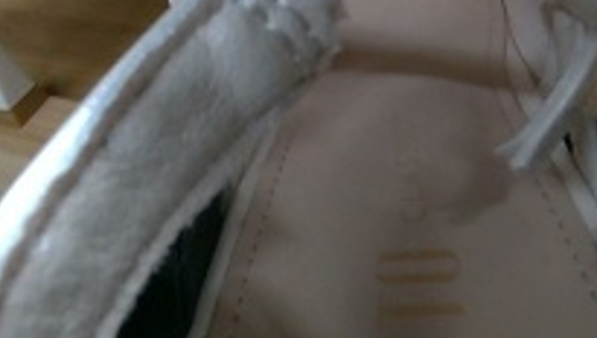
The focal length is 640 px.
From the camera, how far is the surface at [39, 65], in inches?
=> 9.2 inches.
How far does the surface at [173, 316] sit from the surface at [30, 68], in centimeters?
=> 19.1 centimeters.
